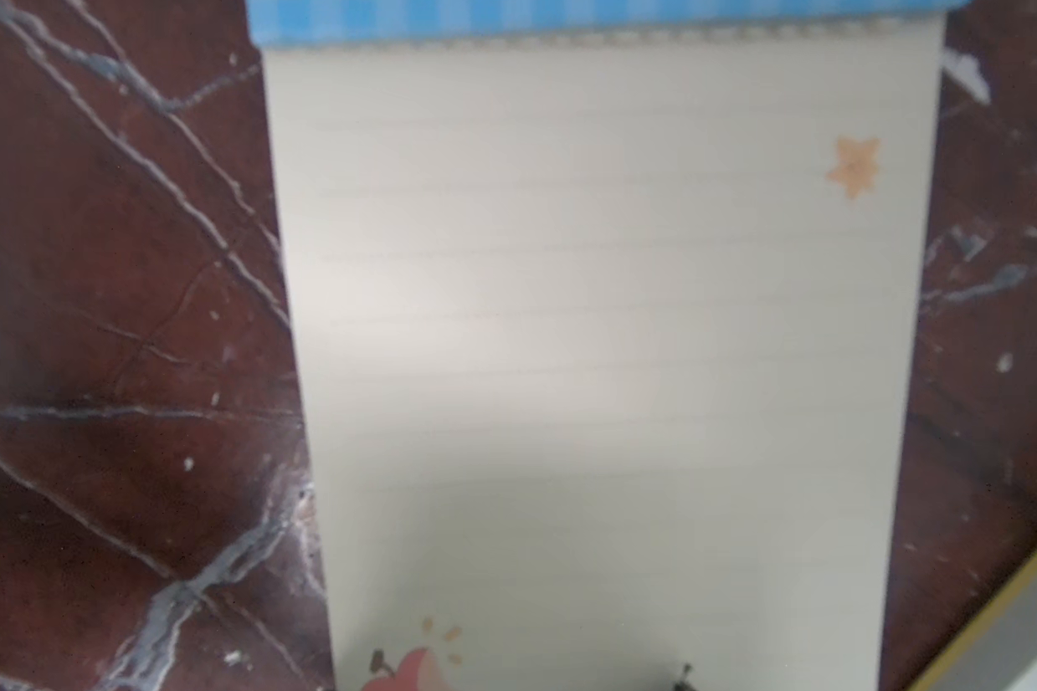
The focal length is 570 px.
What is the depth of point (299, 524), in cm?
10.3
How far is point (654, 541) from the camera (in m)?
0.09
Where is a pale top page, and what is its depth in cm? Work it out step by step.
Position in the image: (603, 257)
Endpoints: (306, 415), (906, 384)
Size in the image = sqrt((906 - 306)**2 + (415 - 384)**2) = 601 px
Physical size ~ 9.2 cm
Depth = focal length * physical size / size in the image = 570 * 9.2 / 601 = 8.7 cm
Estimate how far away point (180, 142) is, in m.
0.09
